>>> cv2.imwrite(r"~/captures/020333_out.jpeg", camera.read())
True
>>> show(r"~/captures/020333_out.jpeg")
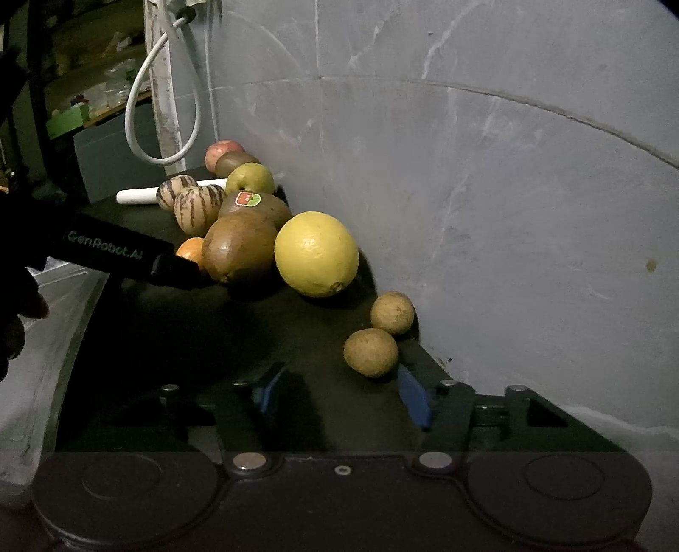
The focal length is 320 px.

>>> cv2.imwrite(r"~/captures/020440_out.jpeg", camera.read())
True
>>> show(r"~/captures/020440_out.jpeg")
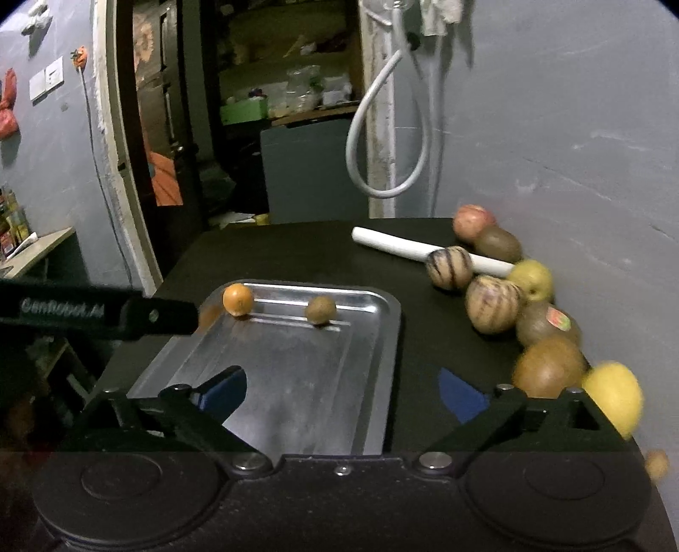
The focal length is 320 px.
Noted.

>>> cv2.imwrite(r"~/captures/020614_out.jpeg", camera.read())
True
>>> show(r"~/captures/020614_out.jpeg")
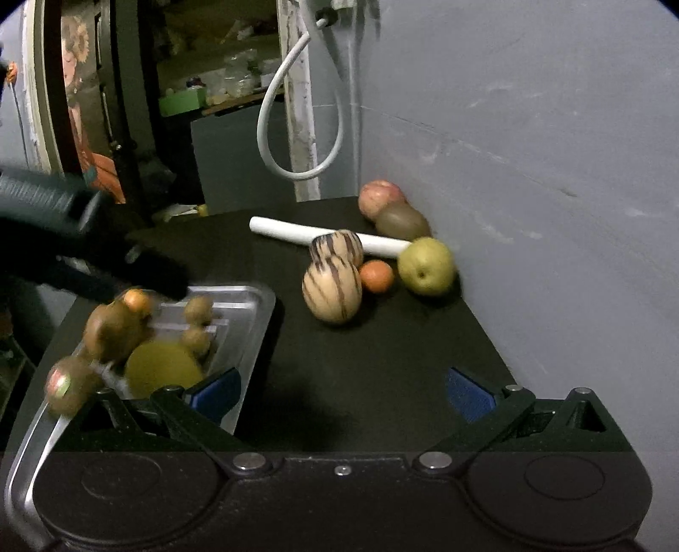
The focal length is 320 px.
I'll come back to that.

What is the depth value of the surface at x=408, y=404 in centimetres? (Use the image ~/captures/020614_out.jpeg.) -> About 21.1 cm.
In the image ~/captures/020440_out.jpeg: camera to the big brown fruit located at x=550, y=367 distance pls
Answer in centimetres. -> About 18.6 cm.
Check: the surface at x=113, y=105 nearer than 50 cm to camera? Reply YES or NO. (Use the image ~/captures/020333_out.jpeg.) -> NO.
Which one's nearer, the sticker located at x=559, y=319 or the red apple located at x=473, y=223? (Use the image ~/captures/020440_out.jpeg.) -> The sticker.
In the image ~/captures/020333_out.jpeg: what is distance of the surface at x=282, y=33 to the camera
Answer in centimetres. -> About 21.5 cm.
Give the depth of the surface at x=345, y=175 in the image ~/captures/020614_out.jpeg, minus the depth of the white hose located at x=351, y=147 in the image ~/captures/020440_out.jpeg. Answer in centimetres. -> 15.4 cm.
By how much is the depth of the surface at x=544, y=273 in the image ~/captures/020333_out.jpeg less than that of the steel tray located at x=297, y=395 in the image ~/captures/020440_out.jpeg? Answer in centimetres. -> 13.2 cm.
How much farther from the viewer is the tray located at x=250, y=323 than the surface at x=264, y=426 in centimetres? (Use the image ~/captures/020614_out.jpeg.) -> About 7.8 cm.
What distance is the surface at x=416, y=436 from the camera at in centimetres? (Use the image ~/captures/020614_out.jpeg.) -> About 19.1 cm.
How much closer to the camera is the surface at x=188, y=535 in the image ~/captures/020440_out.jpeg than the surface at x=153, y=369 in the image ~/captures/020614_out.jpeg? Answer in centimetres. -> 14.9 cm.
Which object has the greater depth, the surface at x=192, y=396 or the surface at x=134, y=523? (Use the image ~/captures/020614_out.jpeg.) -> The surface at x=192, y=396.
